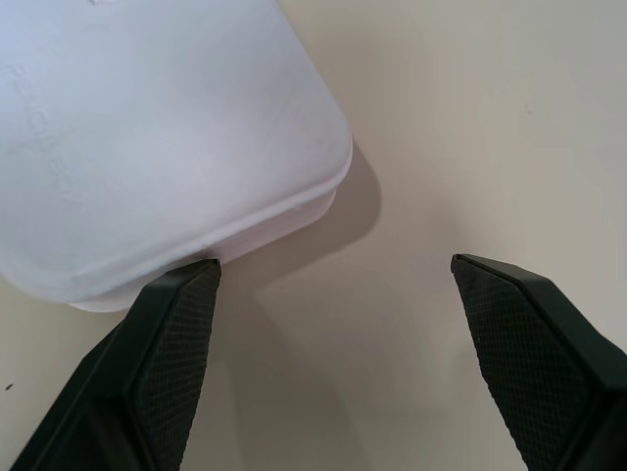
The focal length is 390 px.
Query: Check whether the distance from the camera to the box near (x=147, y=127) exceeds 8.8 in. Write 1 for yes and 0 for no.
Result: 0
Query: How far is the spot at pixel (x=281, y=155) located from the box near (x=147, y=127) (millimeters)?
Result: 33 mm
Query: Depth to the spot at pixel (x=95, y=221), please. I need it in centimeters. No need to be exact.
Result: 8 cm
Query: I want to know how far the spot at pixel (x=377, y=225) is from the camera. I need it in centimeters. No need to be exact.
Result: 12 cm
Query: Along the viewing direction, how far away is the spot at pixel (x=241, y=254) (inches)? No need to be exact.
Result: 4 in
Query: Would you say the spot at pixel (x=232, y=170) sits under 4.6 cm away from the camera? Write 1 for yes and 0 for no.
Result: 0
